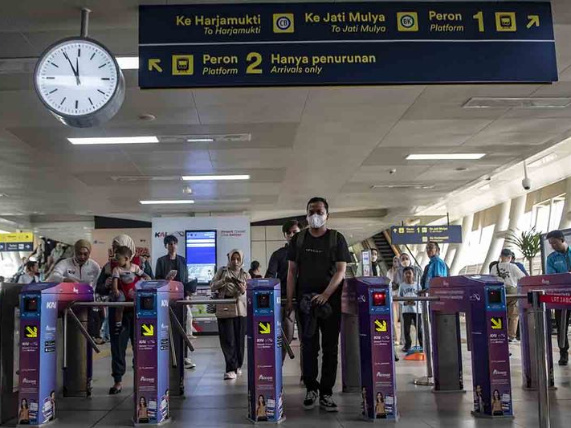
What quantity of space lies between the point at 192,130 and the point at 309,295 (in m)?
4.43

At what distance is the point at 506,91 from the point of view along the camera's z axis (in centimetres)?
708

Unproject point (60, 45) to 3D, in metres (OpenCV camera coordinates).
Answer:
(-1.64, -1.23, 4.20)

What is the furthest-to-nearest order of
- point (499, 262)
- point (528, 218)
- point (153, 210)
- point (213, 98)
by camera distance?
point (528, 218), point (153, 210), point (499, 262), point (213, 98)

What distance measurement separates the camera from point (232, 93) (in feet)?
22.2

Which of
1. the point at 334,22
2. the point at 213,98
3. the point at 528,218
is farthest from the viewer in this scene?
the point at 528,218

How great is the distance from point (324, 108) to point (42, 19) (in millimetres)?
3594

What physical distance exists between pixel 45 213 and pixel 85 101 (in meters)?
13.2

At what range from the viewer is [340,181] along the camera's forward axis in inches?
487

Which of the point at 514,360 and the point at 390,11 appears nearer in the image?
the point at 390,11

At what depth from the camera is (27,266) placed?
1081 cm

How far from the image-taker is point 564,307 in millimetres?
4875

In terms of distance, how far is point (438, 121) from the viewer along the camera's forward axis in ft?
27.1

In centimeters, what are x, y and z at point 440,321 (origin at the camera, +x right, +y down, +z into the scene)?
(145, 101, 546)

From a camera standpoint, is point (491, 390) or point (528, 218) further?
point (528, 218)

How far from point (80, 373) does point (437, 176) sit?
29.6ft

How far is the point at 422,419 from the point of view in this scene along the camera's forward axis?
14.0 feet

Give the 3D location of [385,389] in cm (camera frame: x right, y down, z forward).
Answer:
(74, 129, 428)

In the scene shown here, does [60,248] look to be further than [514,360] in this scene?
Yes

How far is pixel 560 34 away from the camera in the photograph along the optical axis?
17.9 feet

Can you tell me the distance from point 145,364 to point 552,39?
383cm

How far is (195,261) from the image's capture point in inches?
542

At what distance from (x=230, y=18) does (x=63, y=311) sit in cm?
278
